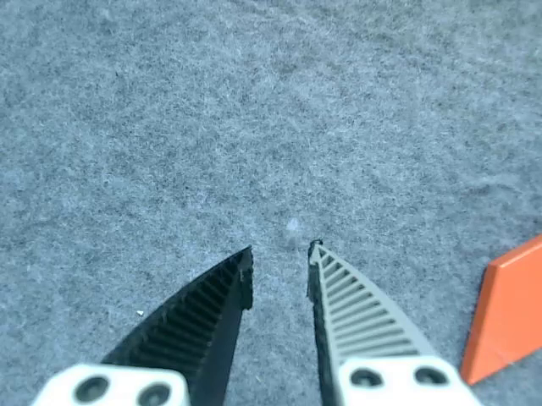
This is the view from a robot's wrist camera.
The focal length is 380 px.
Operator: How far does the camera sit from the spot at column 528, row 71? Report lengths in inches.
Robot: Roughly 6.4 inches.
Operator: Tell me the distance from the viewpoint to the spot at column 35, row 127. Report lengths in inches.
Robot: Roughly 6.8 inches.
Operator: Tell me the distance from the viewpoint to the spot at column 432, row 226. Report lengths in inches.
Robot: Roughly 6.3 inches.
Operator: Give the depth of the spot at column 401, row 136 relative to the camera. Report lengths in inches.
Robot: Roughly 6.4 inches.
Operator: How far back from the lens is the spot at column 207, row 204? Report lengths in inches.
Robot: Roughly 6.5 inches.
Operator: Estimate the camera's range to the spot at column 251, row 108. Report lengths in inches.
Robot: Roughly 6.6 inches.
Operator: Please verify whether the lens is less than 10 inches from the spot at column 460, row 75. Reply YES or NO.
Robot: YES.
